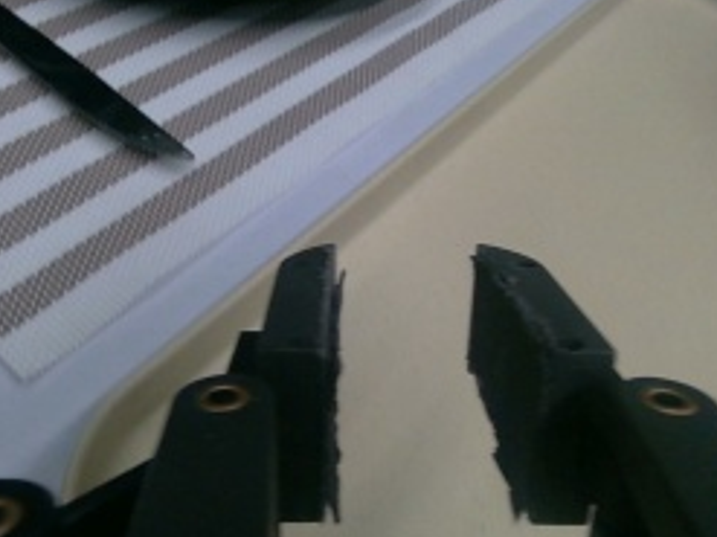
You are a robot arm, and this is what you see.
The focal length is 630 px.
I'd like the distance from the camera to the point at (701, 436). Depth: 2.5 in.
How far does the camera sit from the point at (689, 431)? About 2.6 in.
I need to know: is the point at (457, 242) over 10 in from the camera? no
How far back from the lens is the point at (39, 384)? Close to 6.1 in.
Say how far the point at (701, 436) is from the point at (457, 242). Just about 5.5 in.
